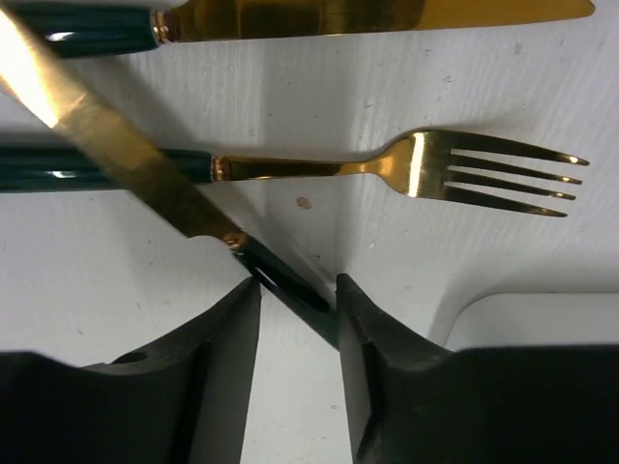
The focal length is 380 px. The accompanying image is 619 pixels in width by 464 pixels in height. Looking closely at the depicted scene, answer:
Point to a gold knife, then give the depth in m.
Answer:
(116, 159), 0.109 m

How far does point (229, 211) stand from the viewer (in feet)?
0.428

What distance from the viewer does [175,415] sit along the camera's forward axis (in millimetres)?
60

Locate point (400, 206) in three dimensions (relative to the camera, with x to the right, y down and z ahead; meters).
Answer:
(0.032, -0.010, 0.135)

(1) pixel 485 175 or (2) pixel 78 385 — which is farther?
(1) pixel 485 175

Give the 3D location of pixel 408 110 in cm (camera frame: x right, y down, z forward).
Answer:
(2.9, -3.8, 11.5)

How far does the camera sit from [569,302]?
0.162m

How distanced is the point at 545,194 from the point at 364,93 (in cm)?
7.6

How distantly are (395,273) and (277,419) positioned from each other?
112 mm

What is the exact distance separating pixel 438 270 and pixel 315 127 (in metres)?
0.078

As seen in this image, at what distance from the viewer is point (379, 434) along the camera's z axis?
6.4 centimetres

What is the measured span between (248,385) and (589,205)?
139 millimetres

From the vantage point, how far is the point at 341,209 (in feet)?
0.438

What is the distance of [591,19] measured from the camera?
4.13 inches

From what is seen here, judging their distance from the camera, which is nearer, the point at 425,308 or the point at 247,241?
the point at 247,241

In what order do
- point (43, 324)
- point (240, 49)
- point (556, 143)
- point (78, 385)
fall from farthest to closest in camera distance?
point (43, 324) > point (556, 143) > point (240, 49) > point (78, 385)

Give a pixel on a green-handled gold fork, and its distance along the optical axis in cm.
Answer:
(416, 166), 12.3 cm

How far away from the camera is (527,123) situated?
121 mm

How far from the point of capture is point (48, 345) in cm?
15.9
